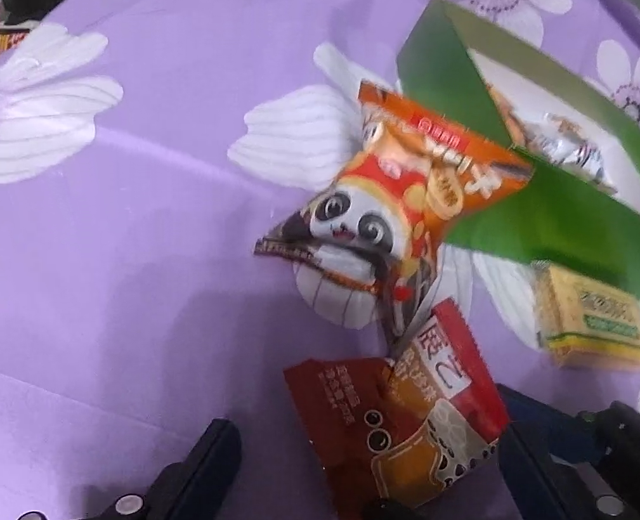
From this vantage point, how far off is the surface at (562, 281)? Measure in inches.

Around 7.4 in

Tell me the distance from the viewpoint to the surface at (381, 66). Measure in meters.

Around 0.279 m

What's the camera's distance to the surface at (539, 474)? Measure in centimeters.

Around 7.0 cm

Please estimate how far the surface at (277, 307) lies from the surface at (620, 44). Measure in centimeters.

Around 64.9 cm

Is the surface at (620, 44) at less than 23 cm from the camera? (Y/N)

N

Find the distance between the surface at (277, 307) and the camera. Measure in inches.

Around 5.6 in

